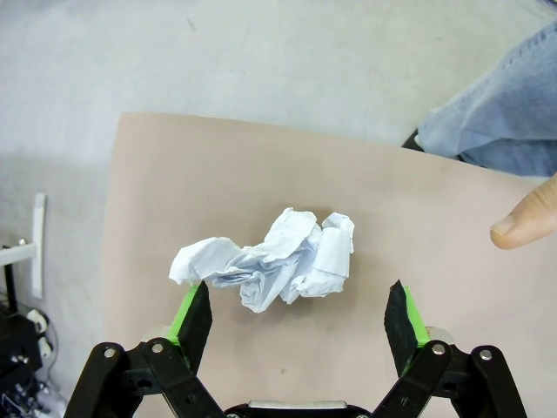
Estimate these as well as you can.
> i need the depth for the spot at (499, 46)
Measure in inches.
36.7in or so.
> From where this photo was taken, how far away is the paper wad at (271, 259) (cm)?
Roughly 15.5cm.
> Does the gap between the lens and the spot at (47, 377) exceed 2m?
No
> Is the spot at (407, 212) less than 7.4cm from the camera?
No
